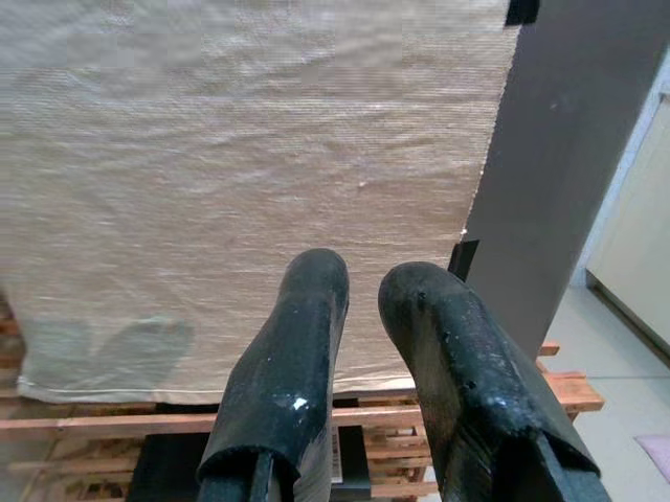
### What depth does the camera see the surface at (220,270) at? Give it in cm. Just the number.
27.2

### The surface at (430,26) to the surface at (138,97), how far? Give it in cm. Just the number.
15.3

### Depth reading at the surface at (138,97)? Give it in cm. Just the number.
21.6

### What's the distance between the surface at (439,209) and the surface at (220,270)? Give it in cm. Just the number.
14.5

### In terms of distance to the camera, which is greater: the surface at (439,209) or the surface at (448,84)?
surface at (439,209)

### How much distance lies between the surface at (305,211) and the surface at (448,84), point to point? Give it in cm. Just the number.
10.8

### The surface at (430,26) and the surface at (305,211): which of them is farther from the lens?
surface at (305,211)

